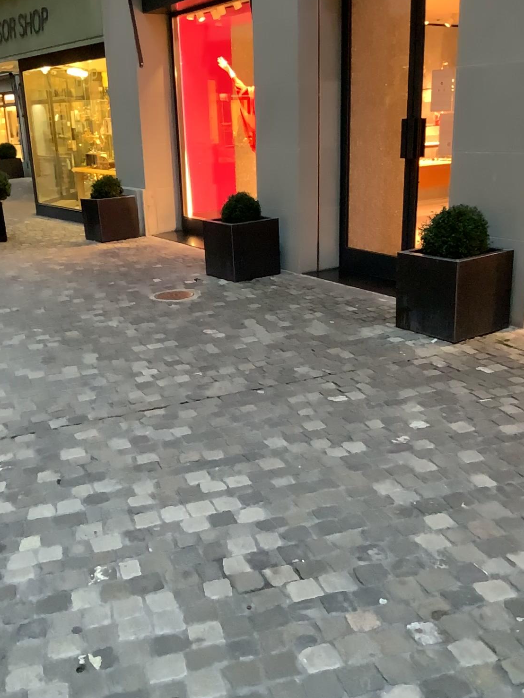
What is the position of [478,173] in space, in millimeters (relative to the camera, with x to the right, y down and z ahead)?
(1388, -1126, 4879)

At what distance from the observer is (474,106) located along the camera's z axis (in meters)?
4.81

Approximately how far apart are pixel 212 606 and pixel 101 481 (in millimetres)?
963

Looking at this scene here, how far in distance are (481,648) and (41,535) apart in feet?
4.84

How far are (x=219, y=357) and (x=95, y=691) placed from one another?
2767 mm

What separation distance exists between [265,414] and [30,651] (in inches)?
71.0

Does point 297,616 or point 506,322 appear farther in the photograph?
point 506,322

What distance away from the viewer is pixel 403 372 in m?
4.12

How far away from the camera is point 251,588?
223 centimetres

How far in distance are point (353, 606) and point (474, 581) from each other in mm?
380

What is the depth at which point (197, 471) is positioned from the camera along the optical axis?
302cm

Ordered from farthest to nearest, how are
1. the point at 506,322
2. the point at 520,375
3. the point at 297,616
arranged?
the point at 506,322 > the point at 520,375 > the point at 297,616

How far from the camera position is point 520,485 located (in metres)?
2.78

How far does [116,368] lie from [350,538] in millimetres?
2255

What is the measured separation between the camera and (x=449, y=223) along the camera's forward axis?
15.6 feet

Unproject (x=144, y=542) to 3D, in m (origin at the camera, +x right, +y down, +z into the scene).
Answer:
(-0.39, 0.65, 2.50)

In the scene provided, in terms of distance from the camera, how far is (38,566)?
93.6 inches

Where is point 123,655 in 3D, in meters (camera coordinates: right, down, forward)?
(-0.36, 0.81, 1.96)

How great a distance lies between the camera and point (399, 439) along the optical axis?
3.25 meters

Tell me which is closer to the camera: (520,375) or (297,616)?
(297,616)

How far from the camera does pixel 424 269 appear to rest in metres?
4.72

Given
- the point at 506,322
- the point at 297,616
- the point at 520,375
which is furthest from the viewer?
the point at 506,322
